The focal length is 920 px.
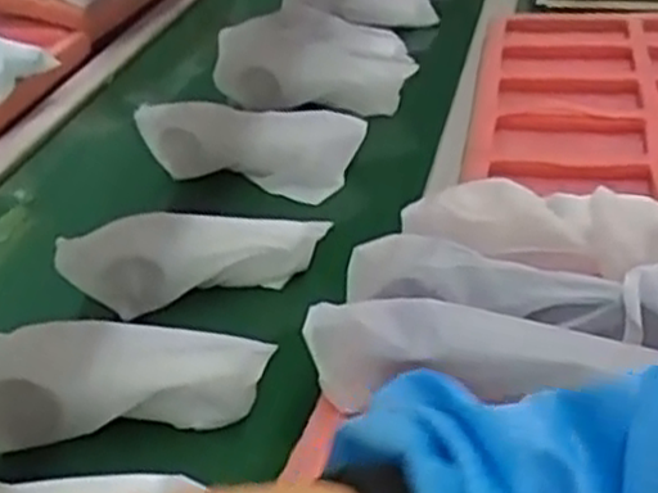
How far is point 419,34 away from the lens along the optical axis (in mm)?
1098

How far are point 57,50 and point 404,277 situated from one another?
667 millimetres

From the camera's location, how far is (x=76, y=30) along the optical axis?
3.537 feet

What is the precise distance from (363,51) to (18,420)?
0.558 m

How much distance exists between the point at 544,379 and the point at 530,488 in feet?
0.578

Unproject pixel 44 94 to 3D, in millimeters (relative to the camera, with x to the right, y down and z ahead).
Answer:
(-314, -168, 1037)

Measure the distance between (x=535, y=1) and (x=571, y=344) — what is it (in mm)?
743

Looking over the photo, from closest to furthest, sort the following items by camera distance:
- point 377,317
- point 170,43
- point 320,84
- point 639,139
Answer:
point 377,317
point 639,139
point 320,84
point 170,43

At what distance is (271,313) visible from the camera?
0.702m

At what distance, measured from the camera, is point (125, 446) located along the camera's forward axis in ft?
1.895

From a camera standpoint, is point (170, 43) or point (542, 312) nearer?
point (542, 312)

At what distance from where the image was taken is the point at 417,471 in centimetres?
33.3

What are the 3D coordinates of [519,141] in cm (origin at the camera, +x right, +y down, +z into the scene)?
(17.2, -9.4, 82.5)

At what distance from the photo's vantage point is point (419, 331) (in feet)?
1.694

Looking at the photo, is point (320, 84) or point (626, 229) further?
point (320, 84)

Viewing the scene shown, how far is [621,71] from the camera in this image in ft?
3.080

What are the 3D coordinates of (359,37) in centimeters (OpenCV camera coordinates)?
(3.3, -22.8, 101.3)

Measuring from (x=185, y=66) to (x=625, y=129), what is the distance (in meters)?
0.648

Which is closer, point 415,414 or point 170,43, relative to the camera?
point 415,414

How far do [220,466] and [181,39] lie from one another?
82.2 cm

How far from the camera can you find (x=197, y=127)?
844mm

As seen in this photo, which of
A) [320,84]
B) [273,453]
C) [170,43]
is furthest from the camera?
[170,43]

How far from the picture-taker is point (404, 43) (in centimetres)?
106.6
